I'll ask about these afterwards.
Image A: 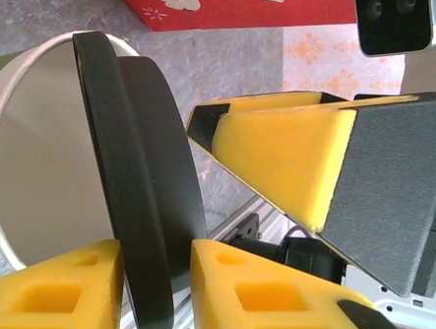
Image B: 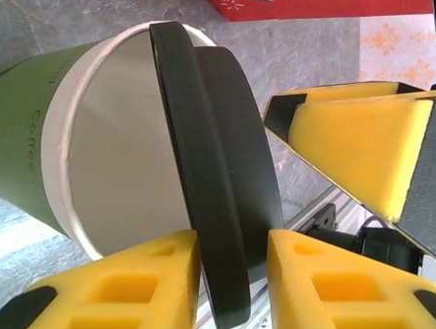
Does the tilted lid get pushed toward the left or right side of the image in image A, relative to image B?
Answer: left
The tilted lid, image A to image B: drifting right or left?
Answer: right
